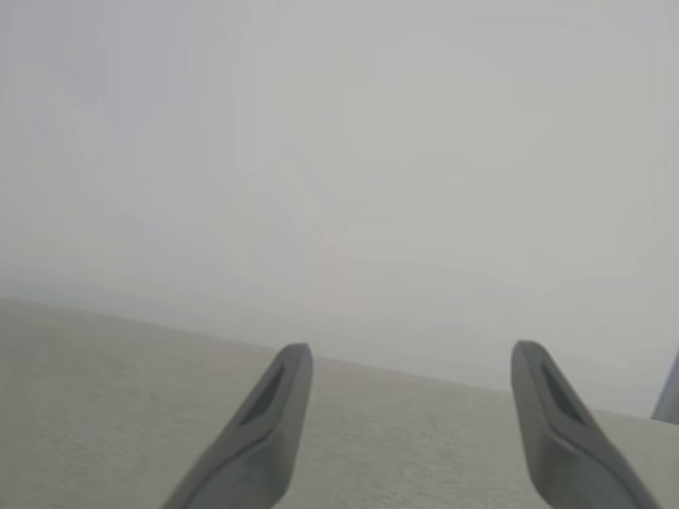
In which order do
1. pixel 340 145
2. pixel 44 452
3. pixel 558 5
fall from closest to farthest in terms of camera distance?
pixel 44 452
pixel 558 5
pixel 340 145

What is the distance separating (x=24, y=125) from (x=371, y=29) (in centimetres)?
41.3

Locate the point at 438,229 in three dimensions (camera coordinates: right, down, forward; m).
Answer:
(0.106, -0.026, 0.519)

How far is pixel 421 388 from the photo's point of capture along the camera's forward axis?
406mm

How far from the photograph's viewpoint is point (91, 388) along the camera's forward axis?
1.320 ft

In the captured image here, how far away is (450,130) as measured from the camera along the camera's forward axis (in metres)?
0.48

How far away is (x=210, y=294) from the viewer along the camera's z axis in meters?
0.62

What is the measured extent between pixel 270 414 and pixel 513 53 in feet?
1.48

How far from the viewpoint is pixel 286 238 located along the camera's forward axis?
0.57m

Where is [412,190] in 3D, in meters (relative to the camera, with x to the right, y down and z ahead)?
(0.077, -0.066, 0.511)

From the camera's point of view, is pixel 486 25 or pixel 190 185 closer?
pixel 486 25

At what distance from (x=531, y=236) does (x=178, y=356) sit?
0.36 m

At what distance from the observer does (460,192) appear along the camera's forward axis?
1.635 ft

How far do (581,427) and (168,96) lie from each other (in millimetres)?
550

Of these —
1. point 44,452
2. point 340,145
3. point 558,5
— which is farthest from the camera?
point 340,145

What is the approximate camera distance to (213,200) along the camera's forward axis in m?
0.57

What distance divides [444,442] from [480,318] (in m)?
0.23

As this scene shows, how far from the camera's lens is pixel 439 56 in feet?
1.50

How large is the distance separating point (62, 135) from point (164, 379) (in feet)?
1.11

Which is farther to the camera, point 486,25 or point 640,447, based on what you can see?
point 486,25

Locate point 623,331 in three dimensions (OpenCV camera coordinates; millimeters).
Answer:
(315, 86, 505)

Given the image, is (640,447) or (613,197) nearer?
(640,447)

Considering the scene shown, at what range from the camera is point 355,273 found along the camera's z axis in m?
0.56
